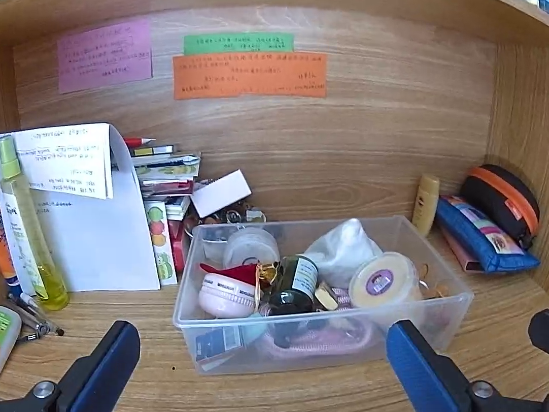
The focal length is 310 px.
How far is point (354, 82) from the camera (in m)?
0.395
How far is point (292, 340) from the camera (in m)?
0.242
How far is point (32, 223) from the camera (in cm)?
28.2
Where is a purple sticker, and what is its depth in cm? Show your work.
Location: (380, 280)
Endpoints: (368, 293), (391, 270)
Apparent span = sqrt((391 - 368)**2 + (293 - 270)**2) = 33 px
Real span ~ 3.0 cm
Distance = focal length * real span / apparent span = 310 * 3.0 / 33 = 28.2 cm
